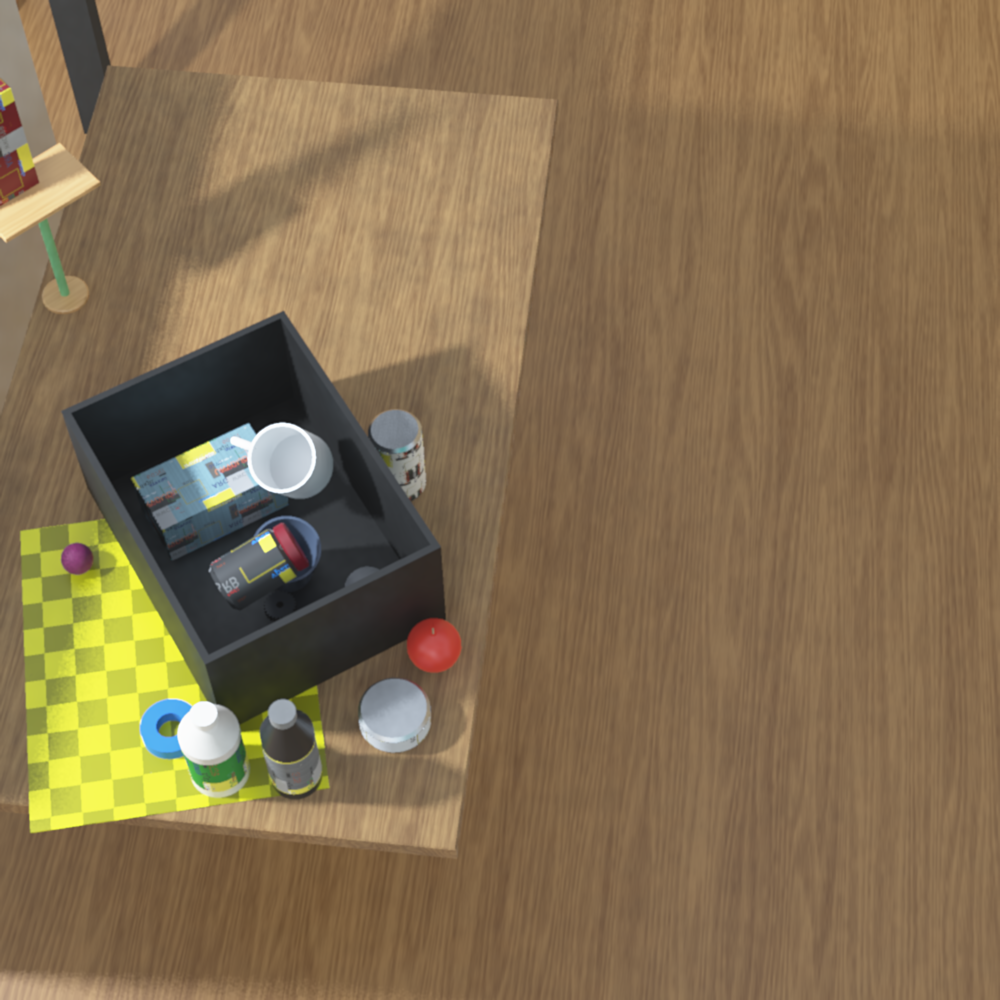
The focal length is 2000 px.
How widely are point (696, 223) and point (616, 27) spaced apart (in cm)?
50.8

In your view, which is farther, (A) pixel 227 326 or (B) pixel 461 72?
(B) pixel 461 72

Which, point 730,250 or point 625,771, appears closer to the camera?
point 625,771

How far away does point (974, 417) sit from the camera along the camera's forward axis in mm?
3321

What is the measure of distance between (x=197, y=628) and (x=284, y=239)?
622 mm

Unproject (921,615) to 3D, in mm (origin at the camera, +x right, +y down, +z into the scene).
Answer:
(659, 180, 3118)

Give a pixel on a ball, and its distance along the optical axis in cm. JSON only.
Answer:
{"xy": [77, 558], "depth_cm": 244.3}

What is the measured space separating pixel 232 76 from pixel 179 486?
30.39 inches

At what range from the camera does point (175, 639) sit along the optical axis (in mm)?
2386

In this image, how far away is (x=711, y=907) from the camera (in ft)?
9.391

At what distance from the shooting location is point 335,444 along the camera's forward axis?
8.246 ft

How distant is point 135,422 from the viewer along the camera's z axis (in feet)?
8.130

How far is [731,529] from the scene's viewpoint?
3207mm

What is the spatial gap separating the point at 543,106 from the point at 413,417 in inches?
26.34

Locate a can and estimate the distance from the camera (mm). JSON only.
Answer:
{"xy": [394, 714], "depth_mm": 2327}

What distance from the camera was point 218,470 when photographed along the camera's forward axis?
2469 millimetres

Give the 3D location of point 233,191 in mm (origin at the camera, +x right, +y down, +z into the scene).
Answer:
(-376, -435, 2814)

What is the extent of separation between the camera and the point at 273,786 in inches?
90.89

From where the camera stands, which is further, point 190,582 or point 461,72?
point 461,72
